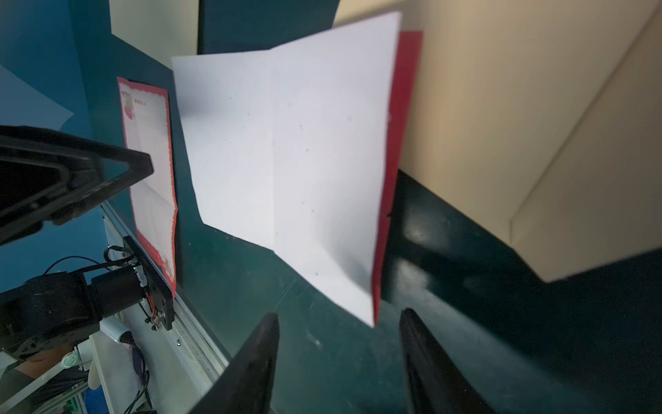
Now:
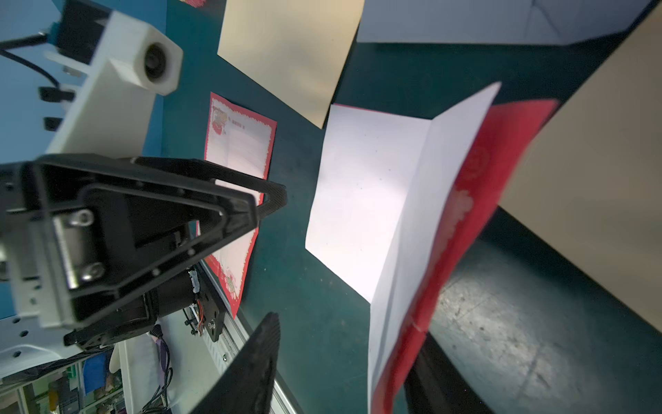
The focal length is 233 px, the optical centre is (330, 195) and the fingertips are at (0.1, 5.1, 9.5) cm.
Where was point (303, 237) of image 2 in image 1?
[197, 210]
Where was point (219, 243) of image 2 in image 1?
[66, 197]
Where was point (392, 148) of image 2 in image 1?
[244, 90]
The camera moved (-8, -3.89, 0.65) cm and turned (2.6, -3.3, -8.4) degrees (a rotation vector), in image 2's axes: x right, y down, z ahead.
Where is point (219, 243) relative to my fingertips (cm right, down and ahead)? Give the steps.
Same point in image 1: (66, 197)
Lens distortion: small
With the camera's turn undone = (66, 197) rotated by (-2.6, 3.3, 8.4) degrees = (97, 172)
Disparity in x = 97 - 219 = -122 px
Pixels from centre = 97 - 330 = -233 px
Depth = (focal length × move right - pixels from centre × move ahead) / disparity = (233 × (-8) - (-233) × 0.65) / (-122) = (-1864 - (-151.45)) / (-122) = -1712.55 / (-122) = 14.0 cm
Right of the camera ≈ -6.7 cm
Down from the camera ≈ 2.7 cm
From the fingertips = (right, down, depth) - fingertips = (-6.7, 2.7, 14.0) - (0.1, 5.1, 9.5) = (-6.8, -2.4, 4.5) cm
Is that point where the fingertips would close? no
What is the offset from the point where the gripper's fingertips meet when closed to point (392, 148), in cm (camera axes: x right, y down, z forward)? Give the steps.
Same point in image 1: (244, 90)
Lens distortion: small
With the camera's turn undone = (244, 90) rotated by (-2.6, 3.3, 8.4) degrees = (275, 94)
Disparity in x = 275 - 392 = -117 px
Pixels from centre = 275 - 330 = -55 px
Depth = (focal length × move right - pixels from centre × move ahead) / disparity = (233 × (-8) - (-55) × 0.65) / (-117) = (-1864 - (-35.75)) / (-117) = -1828.25 / (-117) = 15.6 cm
Right of the camera ≈ 4.1 cm
Down from the camera ≈ -2.9 cm
From the fingertips = (right, down, depth) - fingertips = (4.1, -2.9, 15.6) - (0.1, 5.1, 9.5) = (4.0, -8.0, 6.1) cm
Is that point where the fingertips would close? no
